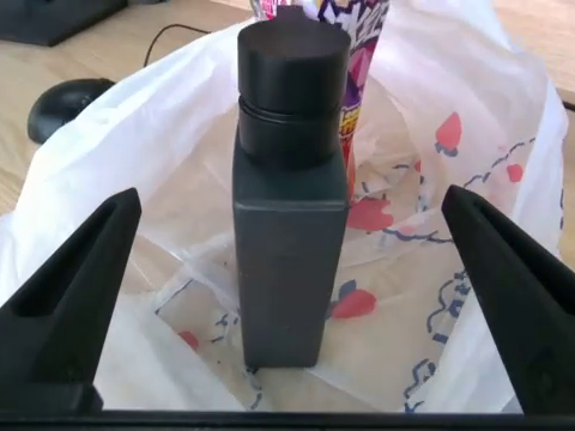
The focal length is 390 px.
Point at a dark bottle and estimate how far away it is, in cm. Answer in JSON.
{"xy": [289, 287], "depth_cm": 12.7}
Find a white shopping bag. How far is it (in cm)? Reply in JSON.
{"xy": [100, 156], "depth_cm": 20.3}
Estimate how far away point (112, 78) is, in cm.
40.6
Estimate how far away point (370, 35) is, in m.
0.167
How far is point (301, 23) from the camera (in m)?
0.107
